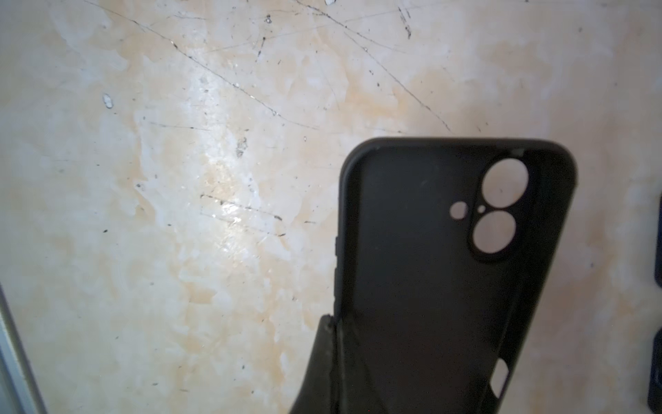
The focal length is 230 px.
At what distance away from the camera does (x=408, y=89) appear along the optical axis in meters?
0.135

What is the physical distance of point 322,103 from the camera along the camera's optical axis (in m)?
0.138

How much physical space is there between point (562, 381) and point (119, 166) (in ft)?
1.093

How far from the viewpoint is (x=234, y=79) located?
13.6cm

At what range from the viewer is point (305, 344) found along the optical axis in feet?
0.541

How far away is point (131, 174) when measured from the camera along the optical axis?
14.6 cm

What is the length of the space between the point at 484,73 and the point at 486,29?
0.072 ft

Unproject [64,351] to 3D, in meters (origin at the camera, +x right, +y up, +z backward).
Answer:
(-0.197, -0.101, -0.168)

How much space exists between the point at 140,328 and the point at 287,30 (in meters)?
0.210

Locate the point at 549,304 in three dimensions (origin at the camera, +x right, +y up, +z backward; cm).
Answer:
(14.4, -6.5, -15.7)

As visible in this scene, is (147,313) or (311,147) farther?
(147,313)

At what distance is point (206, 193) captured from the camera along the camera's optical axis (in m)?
0.148

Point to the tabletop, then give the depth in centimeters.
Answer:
(179, 215), 15.0 centimeters

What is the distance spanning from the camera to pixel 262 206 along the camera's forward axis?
149mm

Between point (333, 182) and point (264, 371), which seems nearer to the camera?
point (333, 182)

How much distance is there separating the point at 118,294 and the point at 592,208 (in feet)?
1.044

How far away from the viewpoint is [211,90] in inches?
5.42

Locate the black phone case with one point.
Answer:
[422,286]
